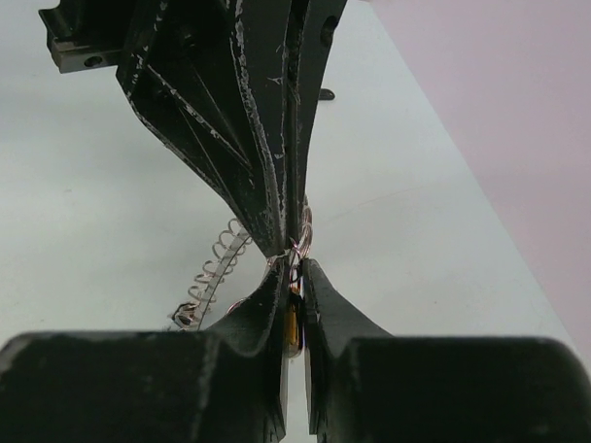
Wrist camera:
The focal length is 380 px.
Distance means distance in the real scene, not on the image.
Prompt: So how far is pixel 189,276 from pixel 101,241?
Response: About 8.4 centimeters

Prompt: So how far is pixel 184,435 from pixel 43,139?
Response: About 41.7 centimeters

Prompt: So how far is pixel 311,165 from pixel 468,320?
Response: About 29.1 centimeters

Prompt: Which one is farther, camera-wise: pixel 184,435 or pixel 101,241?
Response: Pixel 101,241

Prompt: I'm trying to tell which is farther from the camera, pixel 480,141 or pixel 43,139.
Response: Pixel 480,141

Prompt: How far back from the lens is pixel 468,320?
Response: About 49.8 centimeters

